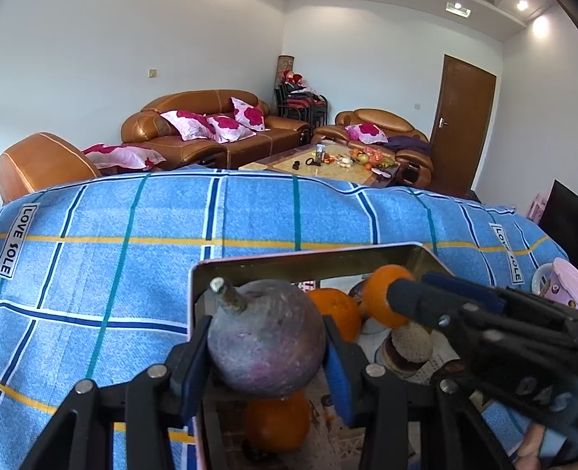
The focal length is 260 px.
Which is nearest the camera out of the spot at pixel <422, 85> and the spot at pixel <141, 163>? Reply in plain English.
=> The spot at pixel <141, 163> is nearer the lens.
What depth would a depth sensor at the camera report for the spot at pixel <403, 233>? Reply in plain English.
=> 255 millimetres.
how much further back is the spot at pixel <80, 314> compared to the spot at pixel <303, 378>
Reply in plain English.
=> About 64 millimetres further away.
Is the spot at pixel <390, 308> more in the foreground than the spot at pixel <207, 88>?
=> yes
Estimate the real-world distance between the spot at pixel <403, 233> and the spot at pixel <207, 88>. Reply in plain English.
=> Approximately 3102 millimetres.
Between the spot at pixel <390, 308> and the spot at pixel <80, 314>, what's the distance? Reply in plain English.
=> Just about 223 millimetres.
